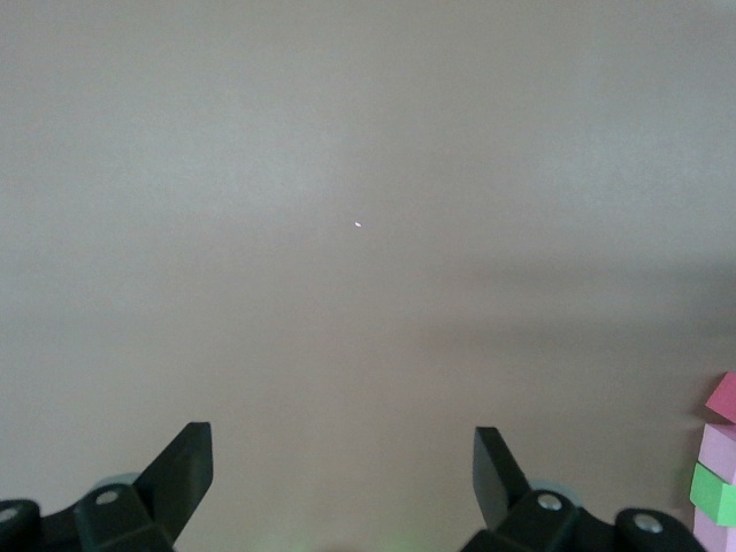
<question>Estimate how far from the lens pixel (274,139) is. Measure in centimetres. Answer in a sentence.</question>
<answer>The z-distance from the camera to pixel (274,139) is 60.0 cm.</answer>
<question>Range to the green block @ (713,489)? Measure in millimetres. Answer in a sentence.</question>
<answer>The z-distance from the camera to the green block @ (713,489) is 631 mm.</answer>
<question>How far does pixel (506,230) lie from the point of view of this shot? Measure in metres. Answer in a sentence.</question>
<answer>The distance between the lens and pixel (506,230) is 0.610 m.</answer>
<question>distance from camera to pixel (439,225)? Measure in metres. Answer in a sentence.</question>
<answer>From where the picture was taken, pixel (439,225) is about 0.612 m away.</answer>
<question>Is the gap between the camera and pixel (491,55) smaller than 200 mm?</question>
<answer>No.</answer>
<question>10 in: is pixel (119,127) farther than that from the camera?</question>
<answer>Yes.</answer>
